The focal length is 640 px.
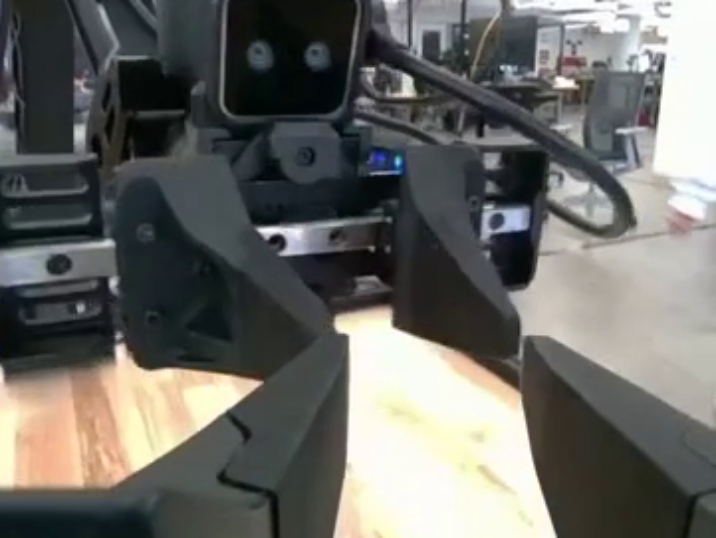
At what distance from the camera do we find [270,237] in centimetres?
19.8

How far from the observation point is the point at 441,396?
57.4 cm

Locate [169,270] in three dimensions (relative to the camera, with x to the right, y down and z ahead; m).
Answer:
(-0.050, 0.000, 0.172)

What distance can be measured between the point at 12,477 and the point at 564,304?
3065mm

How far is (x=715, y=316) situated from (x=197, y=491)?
3461mm

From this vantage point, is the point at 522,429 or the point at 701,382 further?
the point at 701,382

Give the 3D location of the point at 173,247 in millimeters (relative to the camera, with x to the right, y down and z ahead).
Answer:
(-48, -6, 170)

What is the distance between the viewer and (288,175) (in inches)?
7.93

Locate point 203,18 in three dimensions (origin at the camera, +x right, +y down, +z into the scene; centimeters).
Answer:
(-4.9, -7.9, 20.2)

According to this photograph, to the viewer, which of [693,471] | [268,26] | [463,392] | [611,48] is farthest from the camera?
[611,48]

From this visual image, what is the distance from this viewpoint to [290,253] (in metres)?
0.203

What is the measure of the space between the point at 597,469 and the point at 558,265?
3.974 metres

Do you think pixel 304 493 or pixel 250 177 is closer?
pixel 304 493

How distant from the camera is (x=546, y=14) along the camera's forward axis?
5.027 meters

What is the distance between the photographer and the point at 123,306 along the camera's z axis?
6.81 inches

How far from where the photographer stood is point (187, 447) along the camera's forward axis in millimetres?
68

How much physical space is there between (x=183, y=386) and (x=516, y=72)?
5.074 meters

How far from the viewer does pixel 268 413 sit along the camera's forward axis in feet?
0.248

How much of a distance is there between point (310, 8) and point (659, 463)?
0.171 m

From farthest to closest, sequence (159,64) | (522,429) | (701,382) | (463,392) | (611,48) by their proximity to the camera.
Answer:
(611,48), (701,382), (463,392), (522,429), (159,64)

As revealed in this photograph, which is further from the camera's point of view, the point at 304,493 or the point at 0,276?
the point at 0,276

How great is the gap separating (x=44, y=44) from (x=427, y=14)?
5.275 meters

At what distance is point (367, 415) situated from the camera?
54.0 cm
